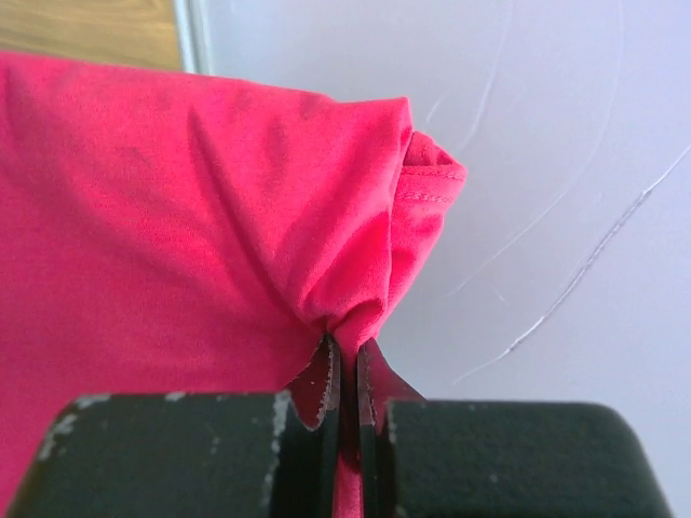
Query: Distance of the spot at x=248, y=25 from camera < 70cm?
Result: Yes
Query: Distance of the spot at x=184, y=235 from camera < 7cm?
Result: No
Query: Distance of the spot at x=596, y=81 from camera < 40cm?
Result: Yes
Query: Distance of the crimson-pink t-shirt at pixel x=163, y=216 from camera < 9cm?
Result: No
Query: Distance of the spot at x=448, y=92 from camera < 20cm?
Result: No
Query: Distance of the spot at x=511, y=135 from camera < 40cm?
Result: Yes
